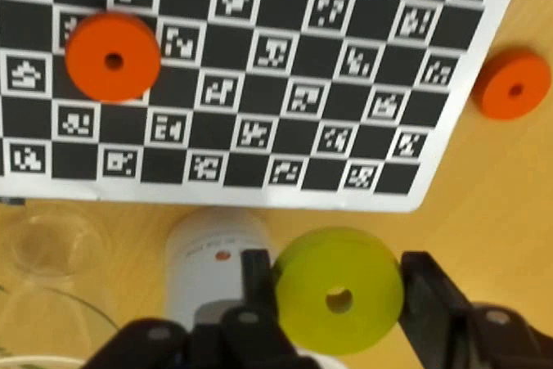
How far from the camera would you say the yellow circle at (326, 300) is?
approximately 16.1 centimeters

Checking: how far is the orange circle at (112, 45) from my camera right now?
approximately 22.9 centimeters

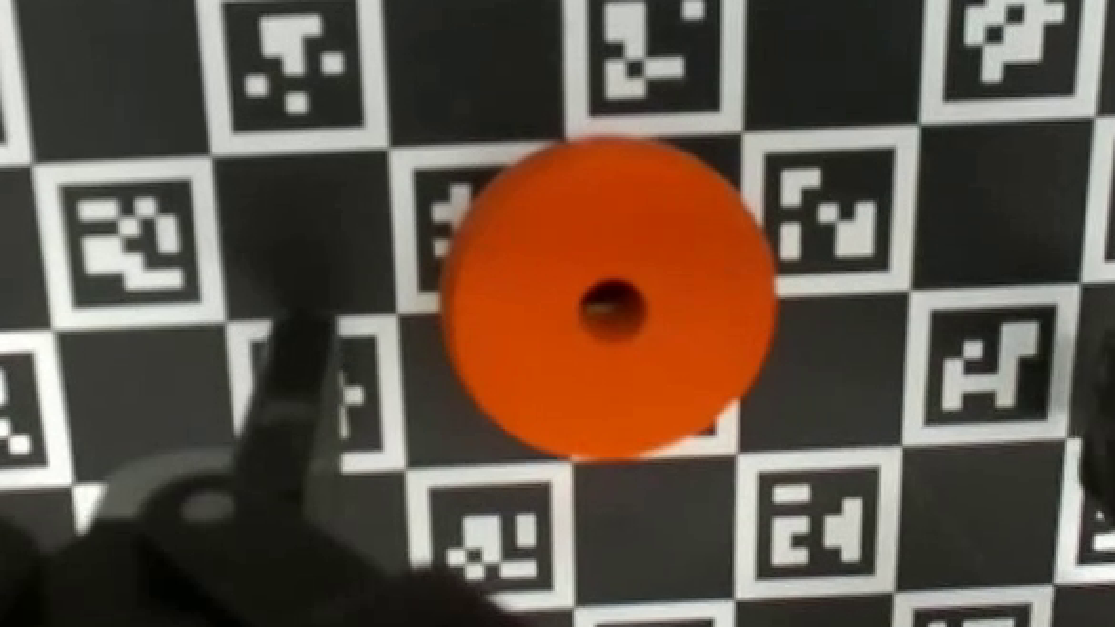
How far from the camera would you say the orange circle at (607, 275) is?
approximately 15.0 centimeters

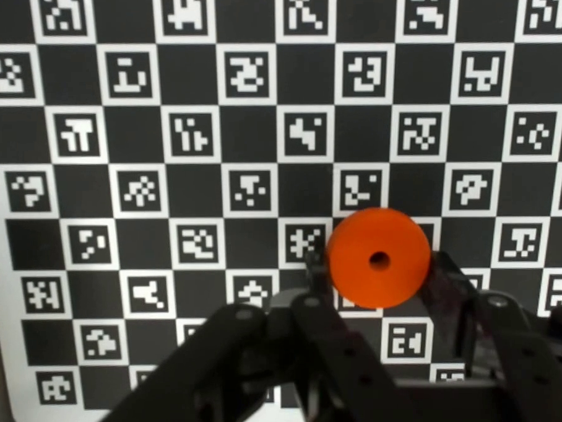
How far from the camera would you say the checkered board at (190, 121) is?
approximately 15.6 centimeters

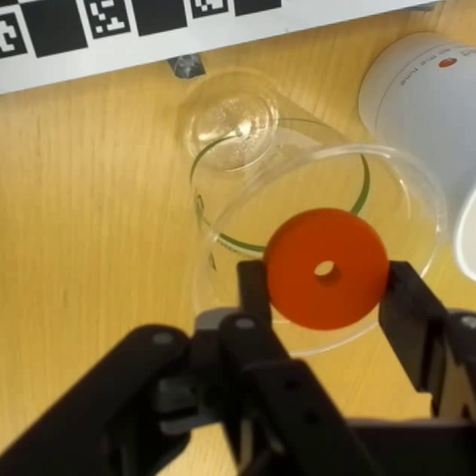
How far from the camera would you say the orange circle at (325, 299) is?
approximately 16.0 centimeters

